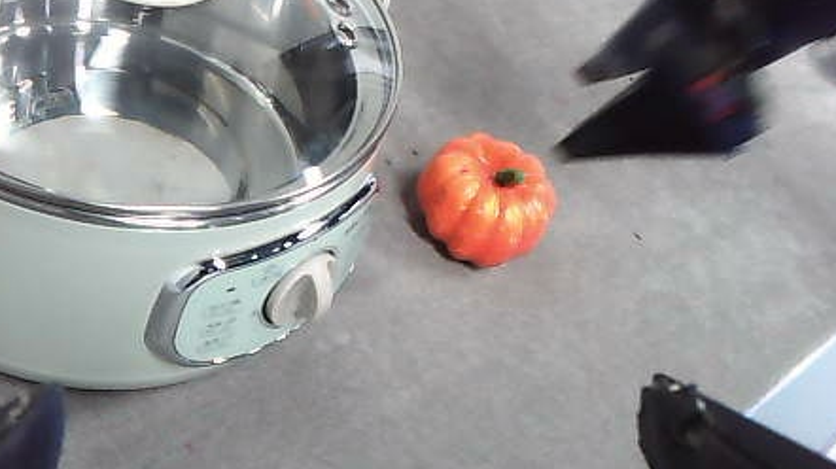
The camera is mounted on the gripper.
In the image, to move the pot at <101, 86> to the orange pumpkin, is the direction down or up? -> down
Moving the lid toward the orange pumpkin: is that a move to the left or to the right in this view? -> right
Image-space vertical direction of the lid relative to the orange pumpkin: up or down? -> up
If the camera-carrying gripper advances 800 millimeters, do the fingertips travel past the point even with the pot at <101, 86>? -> Yes
